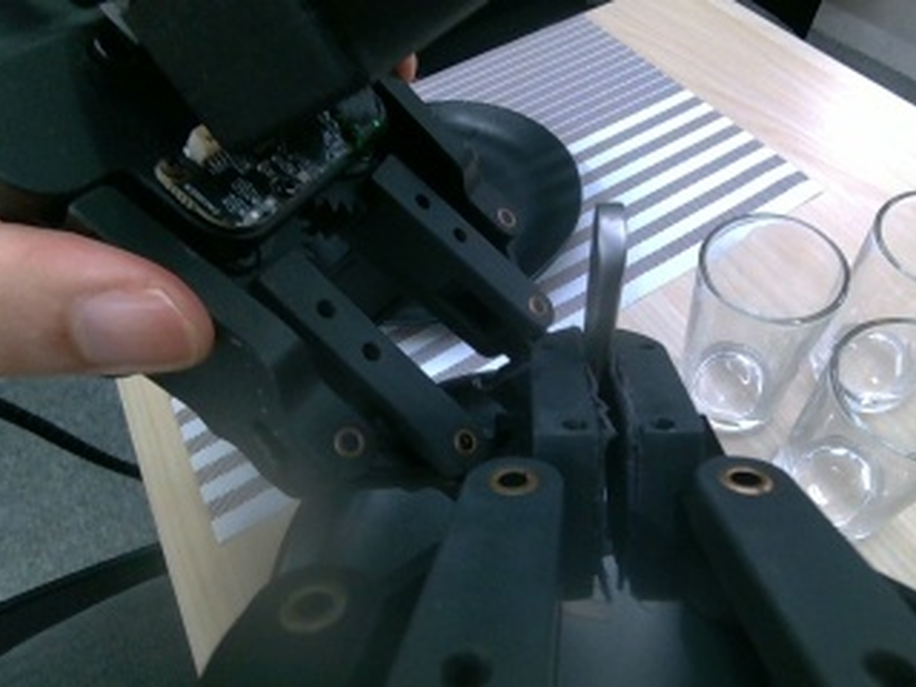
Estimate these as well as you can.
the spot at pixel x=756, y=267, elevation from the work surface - 7.8 cm
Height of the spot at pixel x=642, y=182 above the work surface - 0.0 cm
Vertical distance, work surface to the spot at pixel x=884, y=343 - 9.6 cm
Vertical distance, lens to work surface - 31.9 cm
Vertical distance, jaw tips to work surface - 22.2 cm
